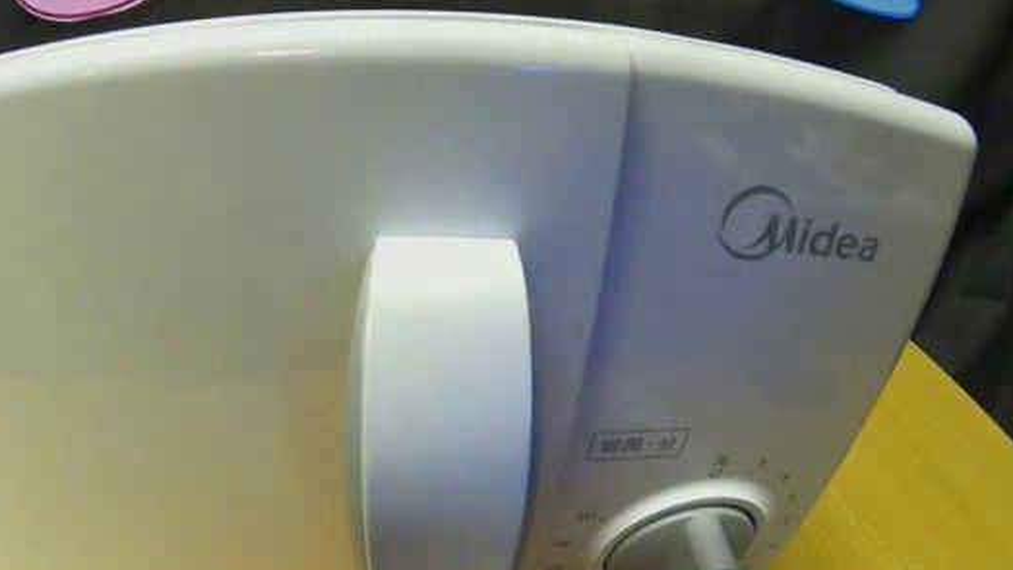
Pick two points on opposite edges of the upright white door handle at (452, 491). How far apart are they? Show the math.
True span ≈ 2.1 cm
Edge pixels: (358, 494), (527, 489)
Apparent span = sqrt((527 - 358)^2 + (494 - 489)^2) = 169 px
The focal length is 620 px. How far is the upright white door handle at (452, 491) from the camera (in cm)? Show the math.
Depth = focal length * true span / apparent span = 620 * 2.1 / 169 = 7.7 cm
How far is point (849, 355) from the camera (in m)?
0.097
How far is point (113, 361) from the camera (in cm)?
9.5
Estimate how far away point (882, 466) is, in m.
0.313
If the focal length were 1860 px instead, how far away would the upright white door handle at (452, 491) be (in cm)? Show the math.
Depth = focal length * true span / apparent span = 1860 * 2.1 / 169 = 23.1 cm
